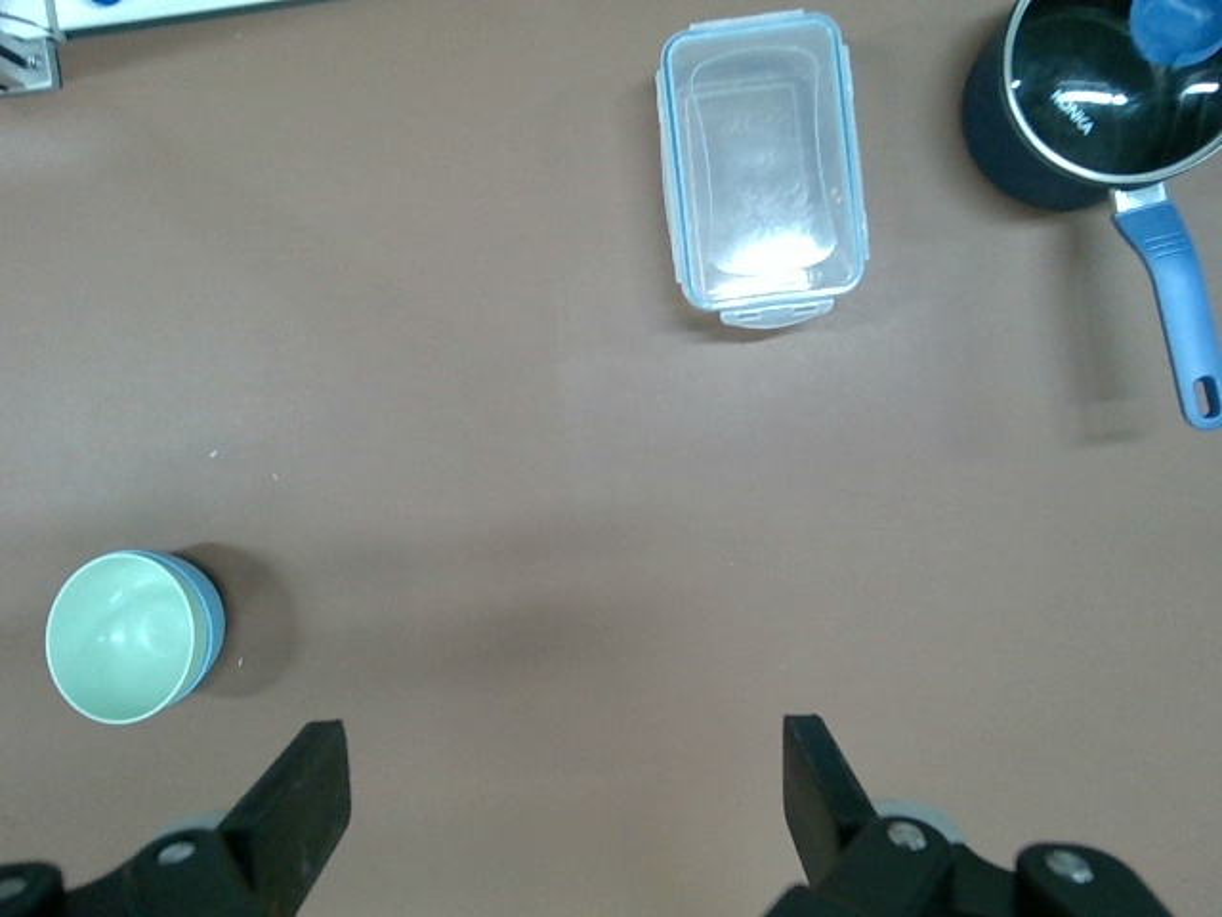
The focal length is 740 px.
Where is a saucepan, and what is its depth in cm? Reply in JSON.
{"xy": [1068, 96], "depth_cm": 50.4}
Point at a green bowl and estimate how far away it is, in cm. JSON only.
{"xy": [119, 637], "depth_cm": 63.6}
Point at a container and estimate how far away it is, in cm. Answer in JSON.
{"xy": [758, 165], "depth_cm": 54.3}
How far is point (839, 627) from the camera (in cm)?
61.4
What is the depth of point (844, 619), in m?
0.613
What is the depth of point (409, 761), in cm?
64.9
